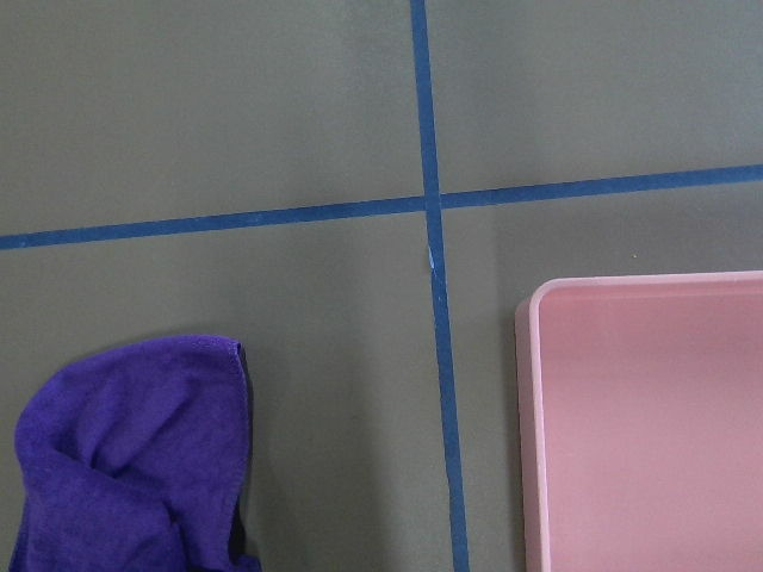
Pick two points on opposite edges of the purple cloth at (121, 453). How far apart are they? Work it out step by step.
True span ~ 15.0 cm
Edges: (17, 453), (249, 453)
Span in the image = 249 - 17 = 232 px
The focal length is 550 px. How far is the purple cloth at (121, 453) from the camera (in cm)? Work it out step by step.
Distance from the camera = focal length * true span / span in the image = 550 * 15.0 / 232 = 35.6 cm
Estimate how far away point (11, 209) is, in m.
0.392
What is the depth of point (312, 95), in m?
0.376
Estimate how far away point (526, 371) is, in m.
0.311
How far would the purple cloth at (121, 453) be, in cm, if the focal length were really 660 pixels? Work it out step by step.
Distance from the camera = focal length * true span / span in the image = 660 * 15.0 / 232 = 42.7 cm
